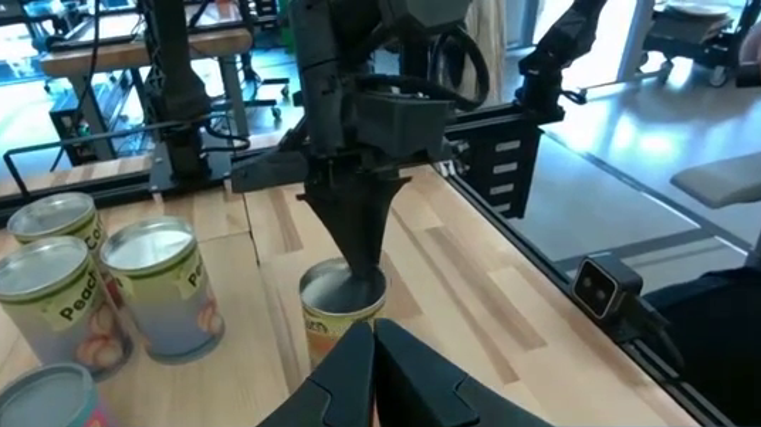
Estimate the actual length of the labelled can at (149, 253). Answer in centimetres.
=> 11.6
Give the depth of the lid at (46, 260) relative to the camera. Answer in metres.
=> 0.329
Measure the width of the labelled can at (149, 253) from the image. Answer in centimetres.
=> 6.0
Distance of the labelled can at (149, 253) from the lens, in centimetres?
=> 32.6
